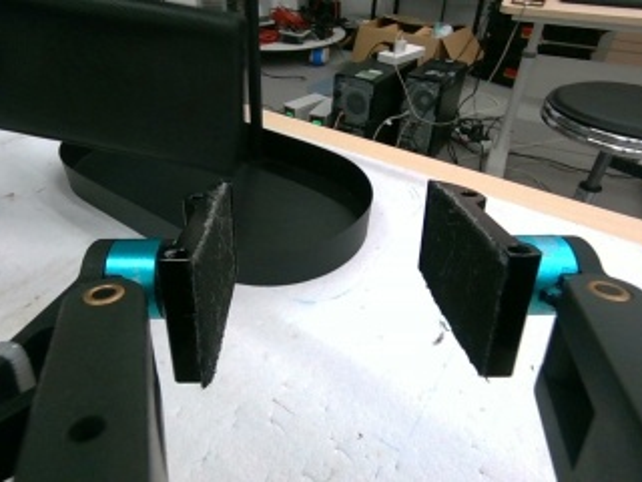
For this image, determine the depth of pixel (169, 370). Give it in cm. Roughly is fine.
Approximately 23 cm.

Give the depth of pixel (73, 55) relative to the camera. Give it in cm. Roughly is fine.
Approximately 24 cm.

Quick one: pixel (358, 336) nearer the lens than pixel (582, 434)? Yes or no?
No.

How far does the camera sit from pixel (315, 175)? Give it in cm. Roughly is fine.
Approximately 39 cm.

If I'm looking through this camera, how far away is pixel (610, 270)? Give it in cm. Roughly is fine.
Approximately 32 cm.

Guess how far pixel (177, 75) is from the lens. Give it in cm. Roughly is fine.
Approximately 24 cm.

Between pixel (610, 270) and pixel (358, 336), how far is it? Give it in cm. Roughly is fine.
Approximately 20 cm.

